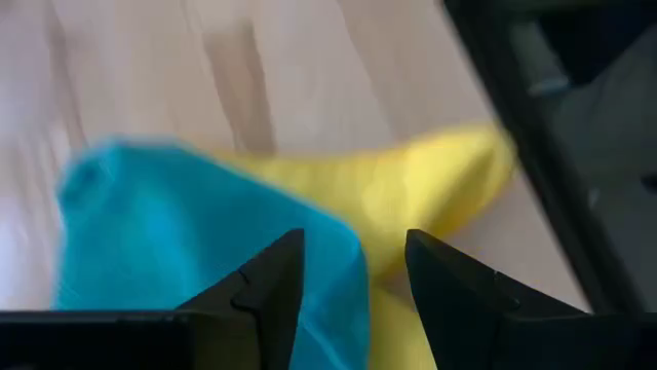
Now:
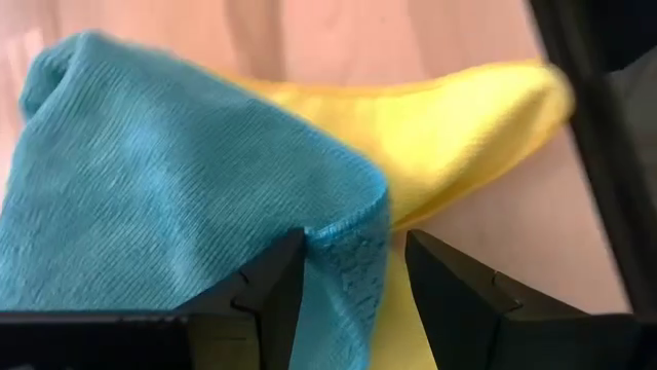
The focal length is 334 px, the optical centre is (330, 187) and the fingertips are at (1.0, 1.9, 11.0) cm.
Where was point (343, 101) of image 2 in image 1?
[325, 168]
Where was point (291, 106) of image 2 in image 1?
[281, 180]
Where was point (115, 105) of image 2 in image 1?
[139, 197]
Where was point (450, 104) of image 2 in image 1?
[415, 164]
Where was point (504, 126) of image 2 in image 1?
[462, 182]
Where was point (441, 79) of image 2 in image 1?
[406, 142]
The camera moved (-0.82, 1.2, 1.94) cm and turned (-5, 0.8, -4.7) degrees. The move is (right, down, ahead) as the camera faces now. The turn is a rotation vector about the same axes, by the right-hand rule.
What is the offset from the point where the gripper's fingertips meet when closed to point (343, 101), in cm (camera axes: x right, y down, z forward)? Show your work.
Same point in image 1: (325, 168)
Lens distortion: small
With the camera's turn undone = (325, 168) rotated by (5, -0.8, 4.7) degrees = (323, 138)
Parallax in y = 138 - 101 = 37 px
Pixels from centre = 138 - 187 = -49 px
Depth = (focal length * move down - pixels from centre * move ahead) / parallax = (334 * 1.2 - (-49) * 1.94) / 37 = (400.8 - (-95.06)) / 37 = 495.86 / 37 = 13.4 cm
Right of the camera = (x - centre x) * depth / focal length = (343 - 330) * 13.4 / 334 = 0.5 cm
Down from the camera = (y - centre y) * depth / focal length = (101 - 187) * 13.4 / 334 = -3.5 cm
From the fingertips = (right, down, depth) - fingertips = (0.5, -3.5, 13.4) - (1.0, 1.9, 11.0) = (-0.5, -5.4, 2.4) cm
Between the fingers? no
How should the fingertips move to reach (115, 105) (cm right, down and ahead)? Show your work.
Same point in image 1: (139, 197)
Lens distortion: small
With the camera's turn undone = (139, 197) rotated by (5, -0.8, 4.7) degrees = (133, 152)
Parallax in y = 152 - 105 = 47 px
Pixels from centre = 152 - 187 = -35 px
Depth = (focal length * move down - pixels from centre * move ahead) / parallax = (334 * 1.2 - (-35) * 1.94) / 47 = (400.8 - (-67.9)) / 47 = 468.7 / 47 = 10.0 cm
Right of the camera = (x - centre x) * depth / focal length = (115 - 330) * 10.0 / 334 = -6.4 cm
Down from the camera = (y - centre y) * depth / focal length = (105 - 187) * 10.0 / 334 = -2.5 cm
From the fingertips = (right, down, depth) - fingertips = (-6.4, -2.5, 10.0) - (1.0, 1.9, 11.0) = (-7.4, -4.4, -1.0) cm
Between the fingers? no
